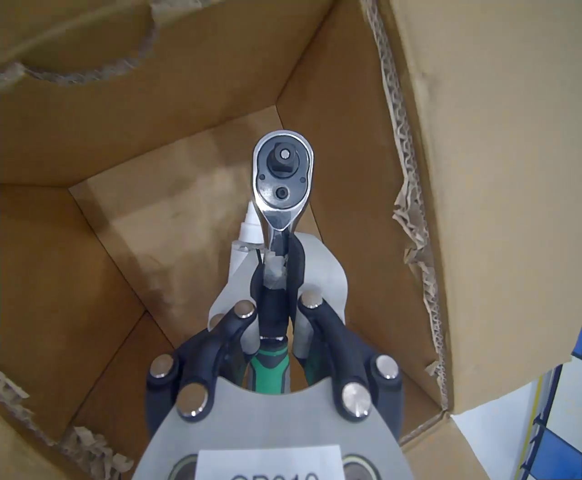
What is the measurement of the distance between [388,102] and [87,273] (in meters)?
0.255

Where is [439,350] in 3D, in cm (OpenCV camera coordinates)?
(11.4, 8.0, 15.3)

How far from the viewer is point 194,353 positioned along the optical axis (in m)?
0.070

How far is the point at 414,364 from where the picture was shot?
190 millimetres

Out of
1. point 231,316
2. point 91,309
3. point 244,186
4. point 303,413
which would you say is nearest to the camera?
point 303,413

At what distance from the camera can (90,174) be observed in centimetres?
19.4

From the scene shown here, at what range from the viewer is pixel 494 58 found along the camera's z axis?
3.63 inches

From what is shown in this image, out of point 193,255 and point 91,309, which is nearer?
point 91,309

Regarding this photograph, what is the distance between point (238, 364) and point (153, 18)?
129 millimetres

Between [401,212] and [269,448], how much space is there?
12.7 centimetres

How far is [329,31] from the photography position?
0.358ft

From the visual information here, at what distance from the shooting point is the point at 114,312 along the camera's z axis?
19.7cm

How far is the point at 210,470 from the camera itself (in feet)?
0.149

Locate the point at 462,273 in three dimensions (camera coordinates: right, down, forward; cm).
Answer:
(11.1, 2.1, 13.0)

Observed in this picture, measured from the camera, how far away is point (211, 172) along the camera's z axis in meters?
0.225

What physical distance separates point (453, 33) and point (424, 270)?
0.412 feet

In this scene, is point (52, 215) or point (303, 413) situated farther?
point (52, 215)
